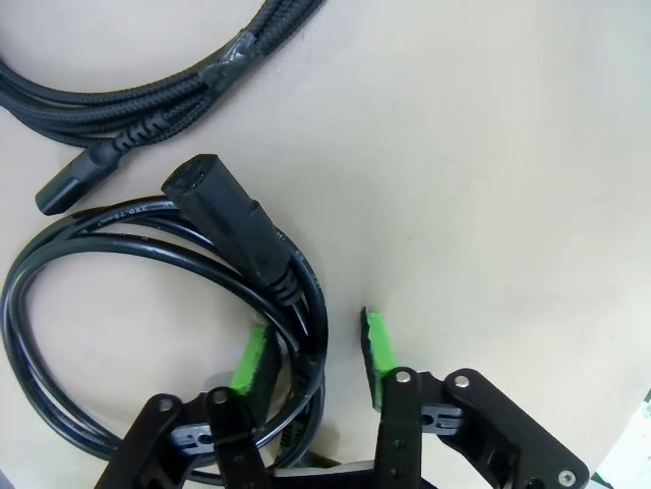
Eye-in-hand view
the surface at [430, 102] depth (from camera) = 12.5 centimetres
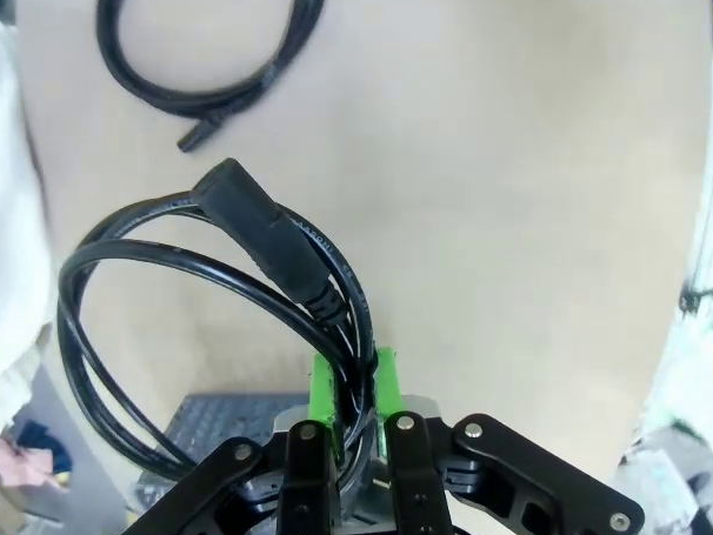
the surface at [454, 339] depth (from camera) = 36.3 centimetres
